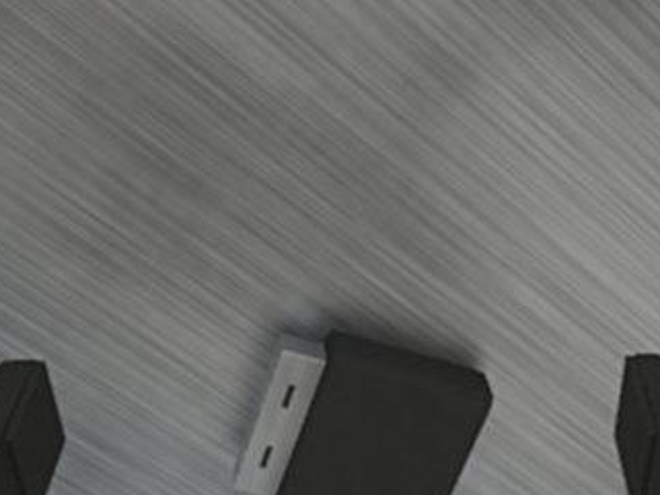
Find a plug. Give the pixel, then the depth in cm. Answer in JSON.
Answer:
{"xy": [362, 436], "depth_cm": 20.2}

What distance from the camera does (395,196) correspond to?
0.650ft

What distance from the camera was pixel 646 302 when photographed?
209mm

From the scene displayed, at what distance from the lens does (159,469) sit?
0.714ft

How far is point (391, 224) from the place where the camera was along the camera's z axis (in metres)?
0.200

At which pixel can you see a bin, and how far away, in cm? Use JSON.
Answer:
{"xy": [369, 169], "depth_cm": 19.6}

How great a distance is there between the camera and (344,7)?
18.5 cm
